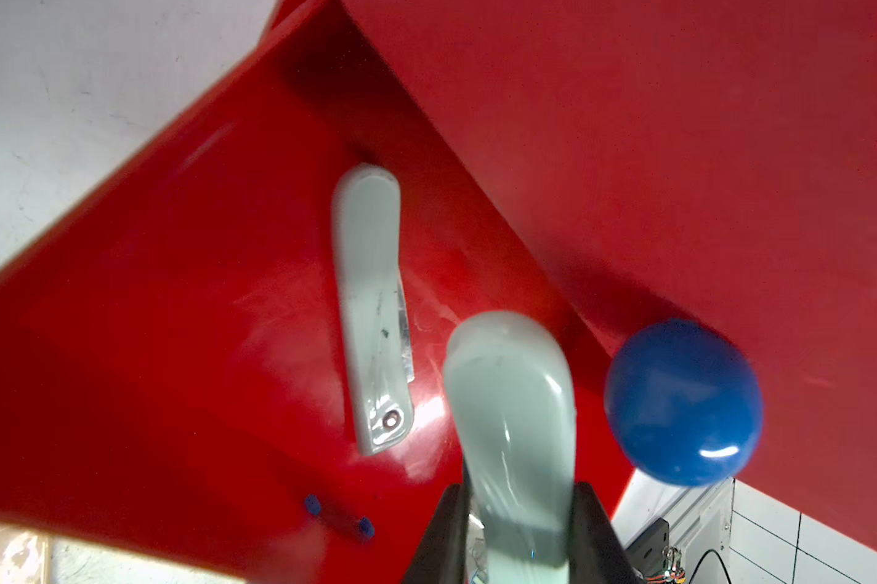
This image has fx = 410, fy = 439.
> For this image, determine the depth of the pale mint fruit knife. In cm, please. Just the number.
7.9
> how wide the blue knob is? In cm, please. Just the number.
2.7
> In three-dimensional space, how far apart are the pale mint fruit knife at pixel (510, 406) and the blue knob at pixel (682, 399)? In cm, please. Just the number.
3.1
